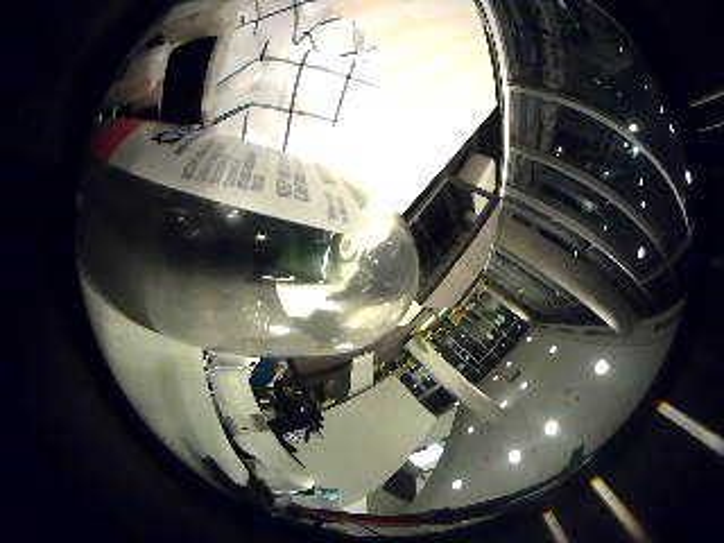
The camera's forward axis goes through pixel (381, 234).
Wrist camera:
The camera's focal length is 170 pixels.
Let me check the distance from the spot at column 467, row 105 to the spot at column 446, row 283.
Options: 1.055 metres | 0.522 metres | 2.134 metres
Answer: 1.055 metres
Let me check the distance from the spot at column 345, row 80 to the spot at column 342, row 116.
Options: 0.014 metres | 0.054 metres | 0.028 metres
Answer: 0.054 metres
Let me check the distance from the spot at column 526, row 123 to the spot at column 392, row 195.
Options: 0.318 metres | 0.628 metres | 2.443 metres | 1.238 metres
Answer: 2.443 metres
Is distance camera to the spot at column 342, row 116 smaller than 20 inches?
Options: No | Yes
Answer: Yes
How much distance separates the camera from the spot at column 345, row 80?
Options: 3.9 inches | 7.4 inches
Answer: 7.4 inches
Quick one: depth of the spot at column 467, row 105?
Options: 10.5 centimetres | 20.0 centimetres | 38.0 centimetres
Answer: 38.0 centimetres
